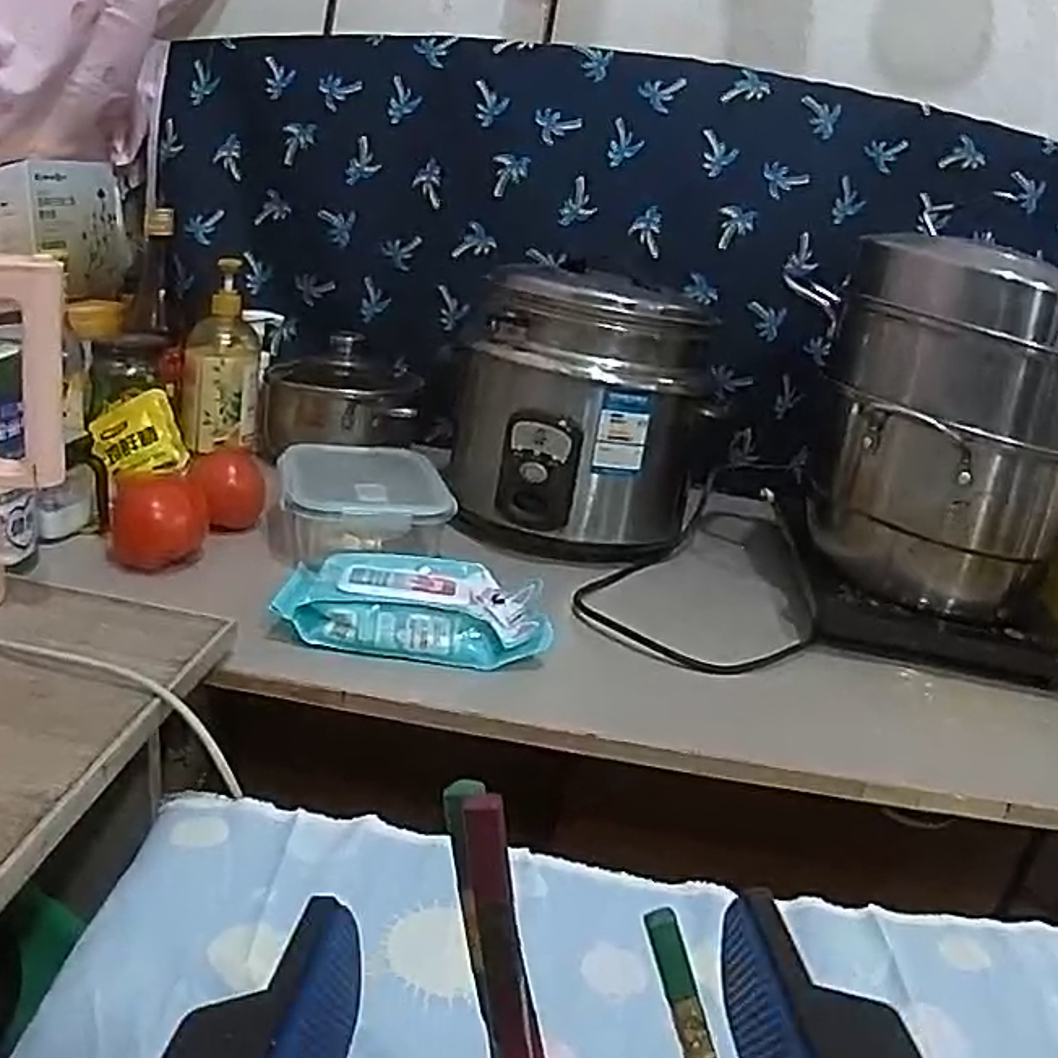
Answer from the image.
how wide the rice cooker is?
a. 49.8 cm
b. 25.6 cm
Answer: b
